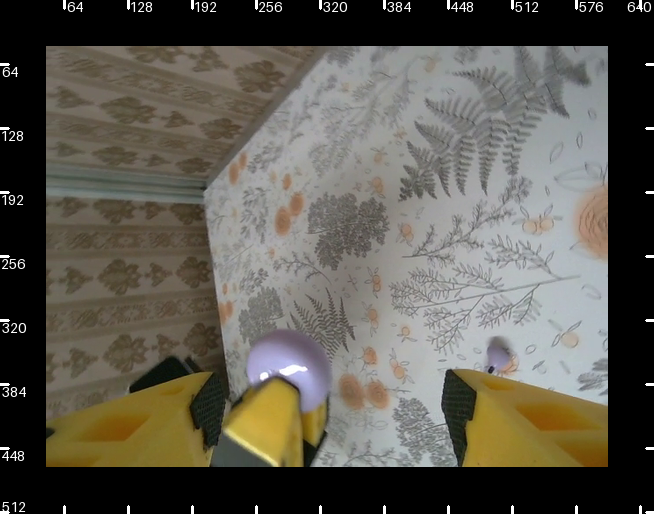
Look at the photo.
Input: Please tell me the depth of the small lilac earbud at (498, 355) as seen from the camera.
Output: 24.5 cm.
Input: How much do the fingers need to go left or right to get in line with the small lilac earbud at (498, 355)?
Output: Right 12.2 cm.
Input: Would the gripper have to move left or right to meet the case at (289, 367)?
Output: Left.
